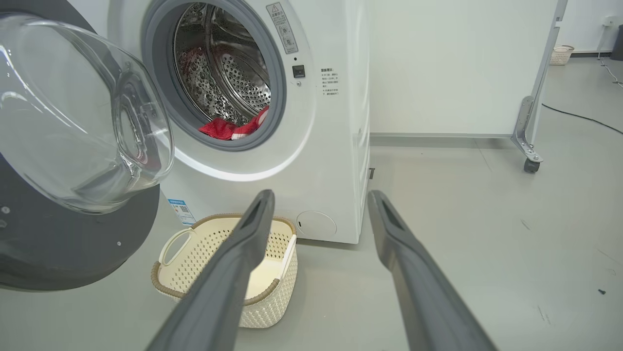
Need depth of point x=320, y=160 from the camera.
about 491 mm
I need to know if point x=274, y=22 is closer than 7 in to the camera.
no
